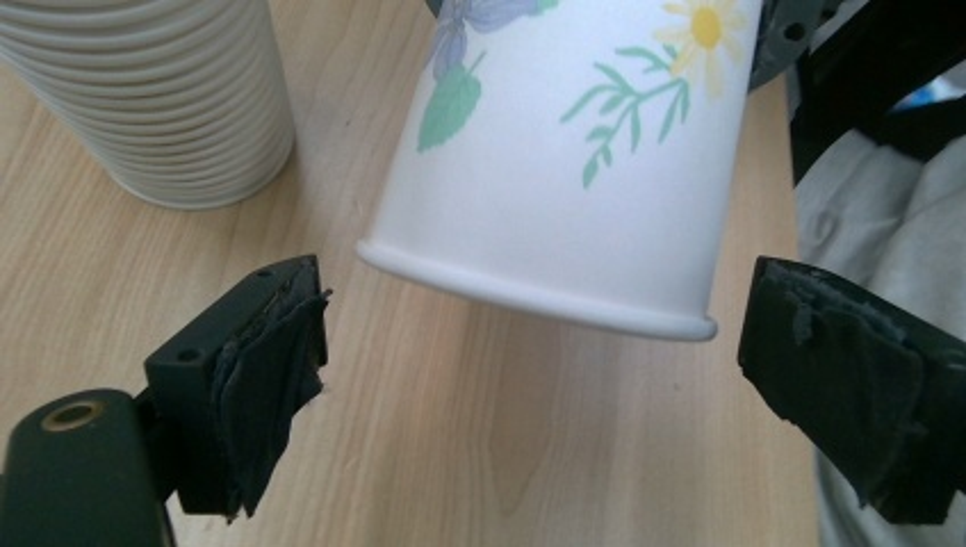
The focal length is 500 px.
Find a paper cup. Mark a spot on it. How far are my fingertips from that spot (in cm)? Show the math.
Where the fingertips would meet: pixel (525, 306), depth ≈ 11.4 cm
Paper cup: pixel (554, 206), depth ≈ 6.6 cm
Ahead = object depth - fingertip depth = 6.6 - 11.4 = -4.8 cm
Right of the fingertips ≈ 0.0 cm
Down from the fingertips ≈ -1.6 cm
Total distance = √(ahead² + right² + down²) = √((-4.8)² + 0.0² + (-1.6)²) = 5.1 cm
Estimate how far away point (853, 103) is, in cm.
32.7
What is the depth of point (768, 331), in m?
0.080
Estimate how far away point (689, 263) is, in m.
0.071
